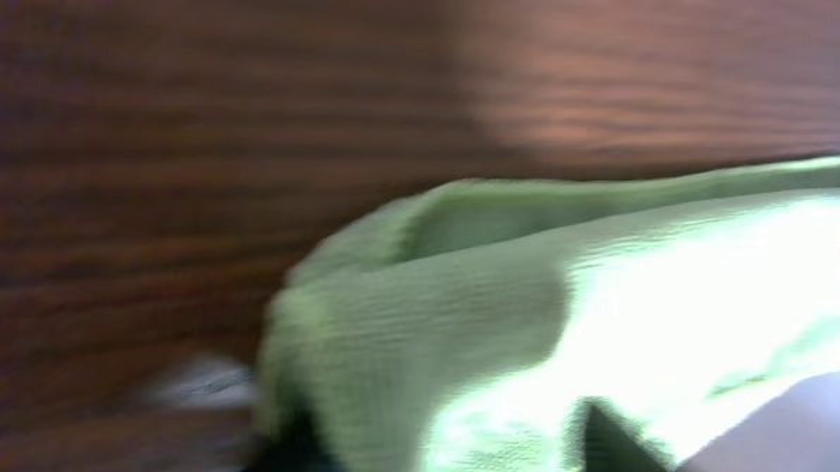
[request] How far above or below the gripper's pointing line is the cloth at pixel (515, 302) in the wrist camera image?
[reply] 22 millimetres up
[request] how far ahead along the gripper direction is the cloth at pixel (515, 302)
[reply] 10 millimetres
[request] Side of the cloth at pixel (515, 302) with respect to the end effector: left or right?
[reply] right
